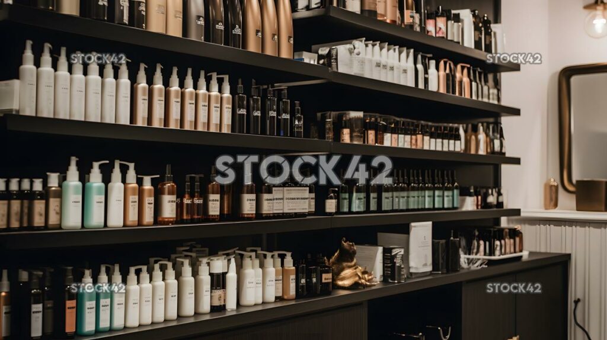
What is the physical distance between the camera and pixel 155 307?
87.4 inches

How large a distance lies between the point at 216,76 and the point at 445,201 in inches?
74.0

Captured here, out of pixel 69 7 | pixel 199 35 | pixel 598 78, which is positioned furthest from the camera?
pixel 598 78

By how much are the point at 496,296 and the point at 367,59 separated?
5.77 feet

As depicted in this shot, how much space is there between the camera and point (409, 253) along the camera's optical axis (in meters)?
3.37

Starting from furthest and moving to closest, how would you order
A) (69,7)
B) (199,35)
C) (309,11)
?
(309,11) → (199,35) → (69,7)

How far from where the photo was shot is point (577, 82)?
17.1ft

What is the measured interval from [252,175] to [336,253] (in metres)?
0.59

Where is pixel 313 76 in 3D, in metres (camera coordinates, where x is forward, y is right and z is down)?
(2.78, 0.05, -0.42)

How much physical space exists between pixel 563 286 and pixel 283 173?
2.98 meters

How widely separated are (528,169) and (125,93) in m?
3.89

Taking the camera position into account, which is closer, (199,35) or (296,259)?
(199,35)

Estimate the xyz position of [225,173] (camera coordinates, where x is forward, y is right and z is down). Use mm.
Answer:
(2645, -330, 14)

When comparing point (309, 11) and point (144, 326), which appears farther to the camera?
point (309, 11)

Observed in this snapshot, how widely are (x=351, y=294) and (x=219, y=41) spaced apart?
1.28 metres

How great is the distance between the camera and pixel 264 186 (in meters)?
2.65

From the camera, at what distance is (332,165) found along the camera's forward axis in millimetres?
3119

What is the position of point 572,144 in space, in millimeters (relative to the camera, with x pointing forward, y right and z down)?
(5180, 2232, -209)

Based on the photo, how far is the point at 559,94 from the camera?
5242 mm

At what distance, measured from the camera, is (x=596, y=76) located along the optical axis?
5125 mm

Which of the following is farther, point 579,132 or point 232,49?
point 579,132

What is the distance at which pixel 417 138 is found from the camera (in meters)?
3.56

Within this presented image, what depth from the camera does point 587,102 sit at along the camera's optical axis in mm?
5141
